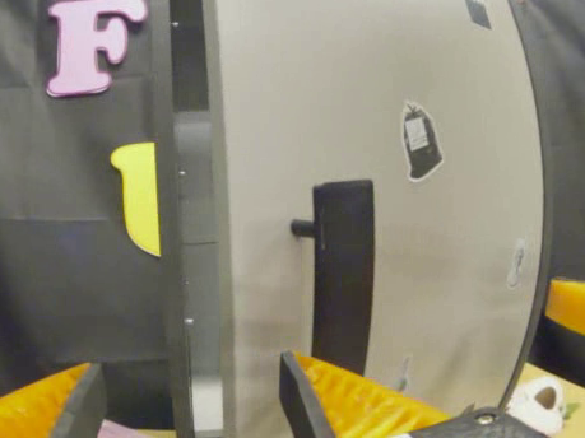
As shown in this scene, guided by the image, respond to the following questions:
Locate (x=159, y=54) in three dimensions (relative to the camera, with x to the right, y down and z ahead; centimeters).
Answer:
(-10.0, -14.6, 28.1)

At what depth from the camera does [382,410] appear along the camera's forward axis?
4.32 inches

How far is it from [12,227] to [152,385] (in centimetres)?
55.8

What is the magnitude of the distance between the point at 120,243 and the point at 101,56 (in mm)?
548

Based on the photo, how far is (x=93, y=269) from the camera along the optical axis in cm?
85.8

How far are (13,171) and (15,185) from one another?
0.041 meters

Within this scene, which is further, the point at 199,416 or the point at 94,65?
the point at 94,65

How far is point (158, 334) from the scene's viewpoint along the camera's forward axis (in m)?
0.900

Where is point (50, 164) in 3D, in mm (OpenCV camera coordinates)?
(-567, -132, 831)

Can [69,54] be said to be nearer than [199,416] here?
No

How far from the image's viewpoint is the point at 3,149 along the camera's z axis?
78.5 cm

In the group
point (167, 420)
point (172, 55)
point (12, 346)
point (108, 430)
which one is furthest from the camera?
point (167, 420)

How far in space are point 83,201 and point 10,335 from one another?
17.04 inches

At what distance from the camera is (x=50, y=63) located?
2.751ft

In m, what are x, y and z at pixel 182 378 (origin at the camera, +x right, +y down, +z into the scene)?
(-0.084, 0.162, 0.323)

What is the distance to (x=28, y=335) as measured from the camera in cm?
80.1

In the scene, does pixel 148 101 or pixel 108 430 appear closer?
pixel 108 430

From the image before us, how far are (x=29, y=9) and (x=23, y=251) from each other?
2.525 ft

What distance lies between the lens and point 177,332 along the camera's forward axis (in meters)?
0.317

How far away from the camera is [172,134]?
0.291m

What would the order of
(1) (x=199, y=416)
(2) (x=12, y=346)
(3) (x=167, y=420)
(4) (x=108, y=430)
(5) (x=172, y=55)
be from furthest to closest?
1. (3) (x=167, y=420)
2. (2) (x=12, y=346)
3. (4) (x=108, y=430)
4. (1) (x=199, y=416)
5. (5) (x=172, y=55)

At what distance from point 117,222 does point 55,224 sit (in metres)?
0.151

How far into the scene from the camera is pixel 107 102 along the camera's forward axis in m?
0.879
